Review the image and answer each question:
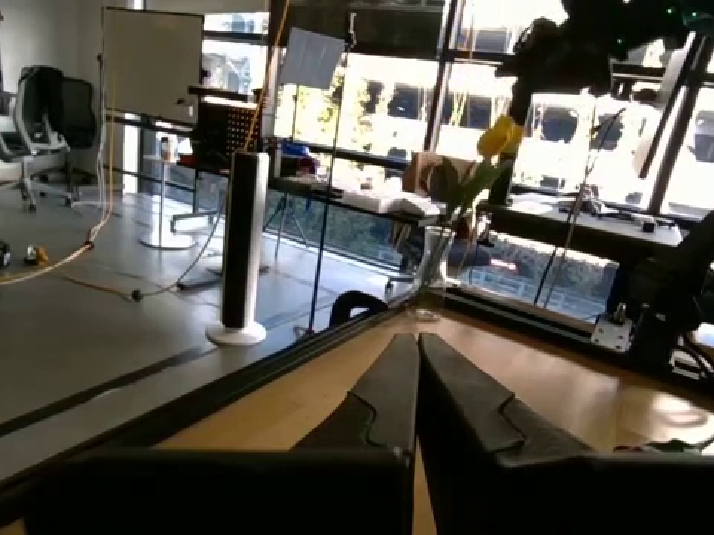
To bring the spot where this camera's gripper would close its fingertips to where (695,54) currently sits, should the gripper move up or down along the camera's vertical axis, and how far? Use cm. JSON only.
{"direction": "up", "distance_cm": 44.7}

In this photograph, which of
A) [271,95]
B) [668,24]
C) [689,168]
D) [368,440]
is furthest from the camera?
[689,168]

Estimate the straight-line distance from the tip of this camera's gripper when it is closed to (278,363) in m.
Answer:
0.456

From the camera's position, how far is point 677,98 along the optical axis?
955 millimetres

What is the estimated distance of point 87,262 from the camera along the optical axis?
3127 millimetres

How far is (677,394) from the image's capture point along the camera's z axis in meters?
0.646

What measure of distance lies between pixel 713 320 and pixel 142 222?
4.114m

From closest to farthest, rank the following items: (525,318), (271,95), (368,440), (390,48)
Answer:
(368,440) < (525,318) < (271,95) < (390,48)

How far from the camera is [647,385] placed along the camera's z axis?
2.174ft

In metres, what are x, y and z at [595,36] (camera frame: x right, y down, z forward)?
(0.285, -0.276, 0.563)

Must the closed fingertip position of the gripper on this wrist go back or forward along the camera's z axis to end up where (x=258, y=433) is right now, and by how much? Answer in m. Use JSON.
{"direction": "forward", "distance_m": 0.326}

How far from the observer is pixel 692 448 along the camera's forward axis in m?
0.525

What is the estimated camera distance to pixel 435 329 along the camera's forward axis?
743 mm

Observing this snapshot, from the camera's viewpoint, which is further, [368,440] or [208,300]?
[208,300]

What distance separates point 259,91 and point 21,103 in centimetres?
275.4

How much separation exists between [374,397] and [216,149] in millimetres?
2646

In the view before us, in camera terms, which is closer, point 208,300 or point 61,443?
point 61,443

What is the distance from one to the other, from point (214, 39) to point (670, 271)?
385.7 cm

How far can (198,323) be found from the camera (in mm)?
2543

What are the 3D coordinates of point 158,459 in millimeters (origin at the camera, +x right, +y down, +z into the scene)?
(-15, 14, 36)

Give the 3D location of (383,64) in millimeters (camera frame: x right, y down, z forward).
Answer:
(195, -1498, 3555)

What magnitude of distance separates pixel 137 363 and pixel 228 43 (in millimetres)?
2654

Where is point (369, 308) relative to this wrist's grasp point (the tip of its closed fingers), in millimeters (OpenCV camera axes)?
(6, 42, 625)

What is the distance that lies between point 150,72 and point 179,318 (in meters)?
2.093

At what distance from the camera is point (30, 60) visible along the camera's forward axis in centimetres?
407.6

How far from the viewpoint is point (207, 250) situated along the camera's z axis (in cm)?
358.7

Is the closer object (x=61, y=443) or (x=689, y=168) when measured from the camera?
(x=61, y=443)
